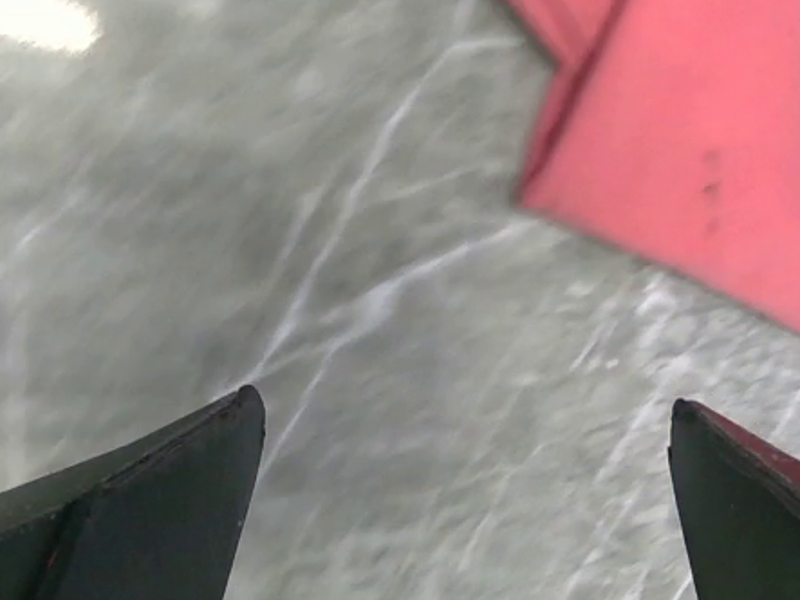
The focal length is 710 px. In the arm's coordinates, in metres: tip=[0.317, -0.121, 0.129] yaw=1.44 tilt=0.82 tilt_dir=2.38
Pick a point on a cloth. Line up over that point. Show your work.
Cloth: at (777, 60)
Spot straight below the gripper: (297, 308)
Offset right in the picture ≈ 0.204 m
Offset up in the picture ≈ 0.092 m
Picture right, in the arm's axes = (cos(yaw), sin(yaw)) = (cos(1.44), sin(1.44)) = (0.130, 0.991)
Picture up, in the arm's axes = (-sin(yaw), cos(yaw)) = (-0.991, 0.130)
Move = offset right · picture right + offset up · picture up = 0.204 · (0.130, 0.991) + 0.092 · (-0.991, 0.130) = (-0.065, 0.214) m
Goal = tip + move = (0.317, -0.121) + (-0.065, 0.214) = (0.252, 0.093) m
Distance to move = √((-0.065)² + 0.214²) = 0.224 m
Lined up to begin with (within 0.02 m)? 0.224 ≥ 0.02, so no
